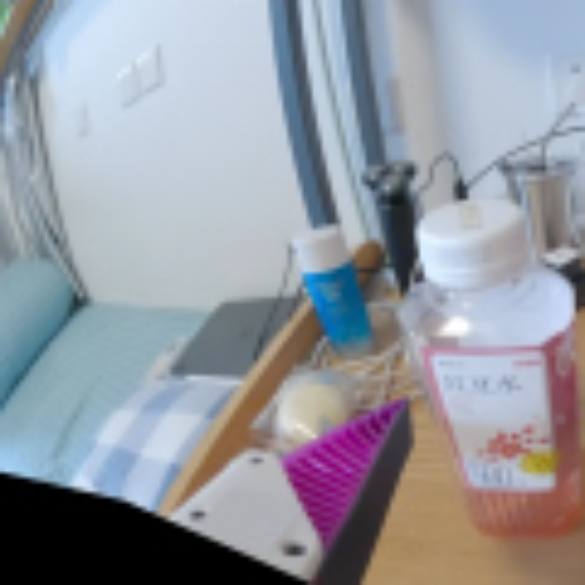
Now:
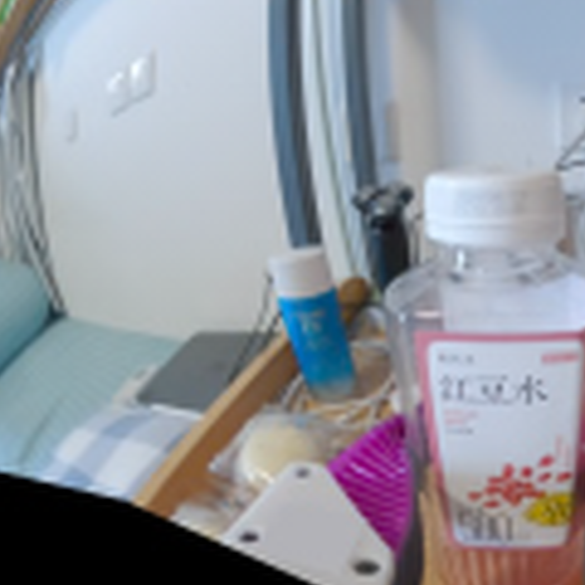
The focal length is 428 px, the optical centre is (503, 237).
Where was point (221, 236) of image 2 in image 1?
[241, 212]
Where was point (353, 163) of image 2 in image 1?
[361, 137]
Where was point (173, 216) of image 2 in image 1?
[192, 197]
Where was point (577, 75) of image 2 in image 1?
[568, 46]
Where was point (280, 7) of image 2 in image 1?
[282, 10]
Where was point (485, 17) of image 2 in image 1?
out of view
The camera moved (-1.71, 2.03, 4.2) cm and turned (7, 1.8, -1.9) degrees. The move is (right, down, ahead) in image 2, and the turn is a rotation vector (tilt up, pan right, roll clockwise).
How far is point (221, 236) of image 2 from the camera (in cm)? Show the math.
Match in image 1: (241, 212)
Lens distortion: too large to triangulate
Estimated depth: about 59.0 cm
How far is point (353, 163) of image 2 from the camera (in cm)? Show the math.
Match in image 1: (361, 137)
Lens distortion: too large to triangulate
Estimated depth: about 49.7 cm
